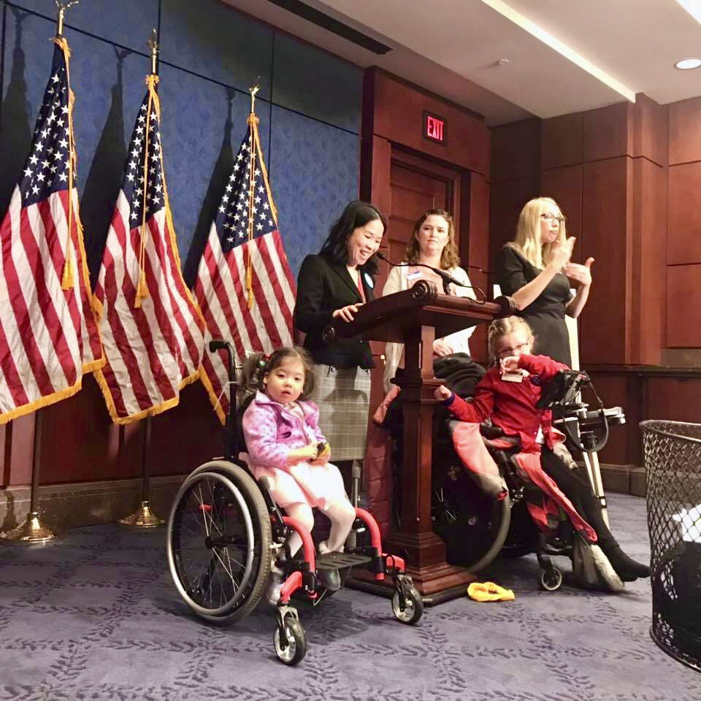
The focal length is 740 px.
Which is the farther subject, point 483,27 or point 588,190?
point 588,190

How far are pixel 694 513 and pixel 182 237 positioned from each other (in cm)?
354

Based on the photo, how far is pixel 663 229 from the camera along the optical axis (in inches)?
219

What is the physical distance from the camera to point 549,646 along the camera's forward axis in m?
2.05

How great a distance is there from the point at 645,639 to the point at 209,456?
104 inches

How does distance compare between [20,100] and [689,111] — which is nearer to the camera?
[20,100]

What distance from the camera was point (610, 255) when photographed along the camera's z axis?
543 centimetres

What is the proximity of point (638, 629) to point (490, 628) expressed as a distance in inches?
17.5

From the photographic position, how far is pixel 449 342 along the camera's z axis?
10.0 feet

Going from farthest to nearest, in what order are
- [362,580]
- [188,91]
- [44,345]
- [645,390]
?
[645,390], [188,91], [44,345], [362,580]

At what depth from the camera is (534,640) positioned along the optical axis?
6.88ft

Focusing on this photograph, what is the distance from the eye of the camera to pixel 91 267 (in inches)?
142

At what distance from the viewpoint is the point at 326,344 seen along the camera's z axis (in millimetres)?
2723

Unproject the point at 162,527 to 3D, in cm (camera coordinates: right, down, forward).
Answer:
(-91, 85, 359)

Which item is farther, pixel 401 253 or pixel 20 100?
pixel 401 253

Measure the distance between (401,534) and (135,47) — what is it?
2.84m

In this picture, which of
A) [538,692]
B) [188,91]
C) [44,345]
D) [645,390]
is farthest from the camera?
[645,390]

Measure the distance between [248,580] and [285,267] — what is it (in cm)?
242

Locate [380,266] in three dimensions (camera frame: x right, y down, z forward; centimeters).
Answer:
(21, -59, 527)

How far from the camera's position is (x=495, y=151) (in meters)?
6.14

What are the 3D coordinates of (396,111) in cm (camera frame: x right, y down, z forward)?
(33, -169, 527)

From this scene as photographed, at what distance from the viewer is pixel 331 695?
66.3 inches

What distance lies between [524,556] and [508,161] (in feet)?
12.4
